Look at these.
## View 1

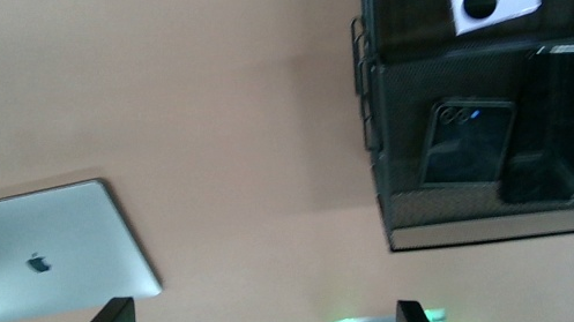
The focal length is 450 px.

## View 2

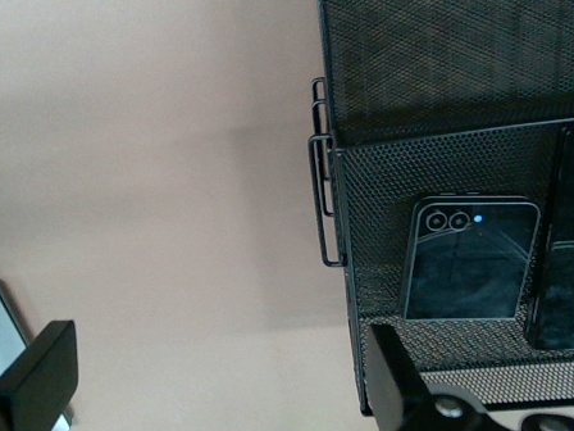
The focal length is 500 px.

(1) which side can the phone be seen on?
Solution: right
